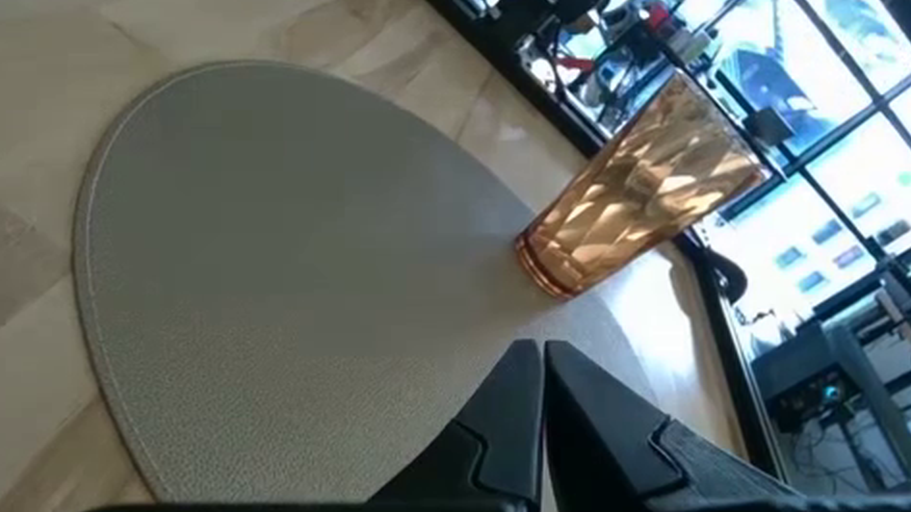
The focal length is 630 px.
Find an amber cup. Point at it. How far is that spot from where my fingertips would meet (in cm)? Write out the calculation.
Where the fingertips would meet: at (555, 377), depth: about 10.9 cm
Amber cup: at (676, 164), depth: about 37.9 cm
Ahead = object depth - fingertip depth = 37.9 - 10.9 = 27.0 cm
Right of the fingertips: about 10.0 cm
Down from the fingertips: about -8.2 cm
Straight-line distance = sqrt(ahead^2 + right^2 + down^2) = sqrt(27.0^2 + 10.0^2 + (-8.2)^2) = 29.9 cm
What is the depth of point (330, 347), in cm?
26.5
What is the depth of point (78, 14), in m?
0.28
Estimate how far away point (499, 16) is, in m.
0.69
